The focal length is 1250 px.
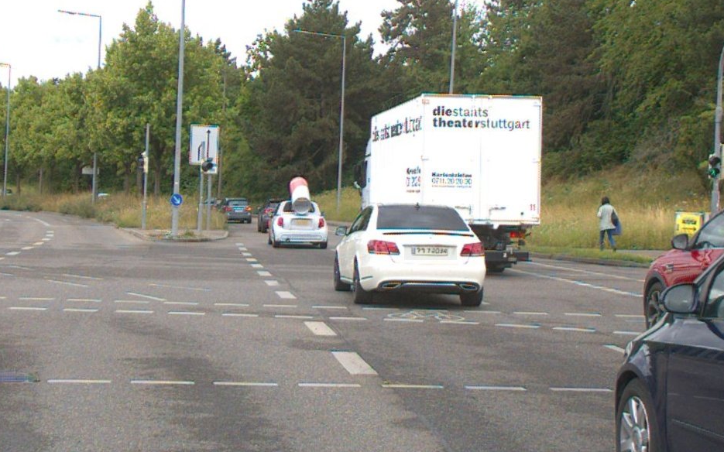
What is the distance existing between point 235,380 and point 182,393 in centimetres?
91

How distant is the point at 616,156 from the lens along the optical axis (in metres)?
70.5

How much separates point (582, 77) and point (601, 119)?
187 inches

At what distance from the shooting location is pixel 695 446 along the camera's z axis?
5.94m

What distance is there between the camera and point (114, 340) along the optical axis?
41.3ft

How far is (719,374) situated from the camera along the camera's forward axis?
579 centimetres

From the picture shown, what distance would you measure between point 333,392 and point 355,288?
11.2 metres

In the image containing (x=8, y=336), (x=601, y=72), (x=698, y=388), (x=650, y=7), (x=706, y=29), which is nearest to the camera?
(x=698, y=388)

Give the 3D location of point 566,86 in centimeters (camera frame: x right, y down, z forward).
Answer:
(1136, -750, 7134)

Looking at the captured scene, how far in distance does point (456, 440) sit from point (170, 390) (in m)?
2.55

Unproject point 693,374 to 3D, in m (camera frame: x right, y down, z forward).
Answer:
(1.53, 0.66, 6.02)

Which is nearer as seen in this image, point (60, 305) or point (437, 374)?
point (437, 374)

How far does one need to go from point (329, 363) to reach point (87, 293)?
28.1 feet

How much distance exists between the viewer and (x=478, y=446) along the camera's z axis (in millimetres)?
7884

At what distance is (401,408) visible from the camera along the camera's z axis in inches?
361

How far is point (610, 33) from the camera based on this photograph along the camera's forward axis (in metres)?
62.6

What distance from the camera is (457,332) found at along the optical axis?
1440 cm

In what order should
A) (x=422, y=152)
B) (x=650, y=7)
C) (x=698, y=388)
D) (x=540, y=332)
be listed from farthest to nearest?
(x=650, y=7), (x=422, y=152), (x=540, y=332), (x=698, y=388)

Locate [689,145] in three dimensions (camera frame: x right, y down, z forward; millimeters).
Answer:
(13757, -3234, 54321)

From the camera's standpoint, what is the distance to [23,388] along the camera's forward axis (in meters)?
9.54

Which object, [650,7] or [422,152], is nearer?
[422,152]

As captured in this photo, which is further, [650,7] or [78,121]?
[78,121]

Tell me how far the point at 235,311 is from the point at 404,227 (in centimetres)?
263
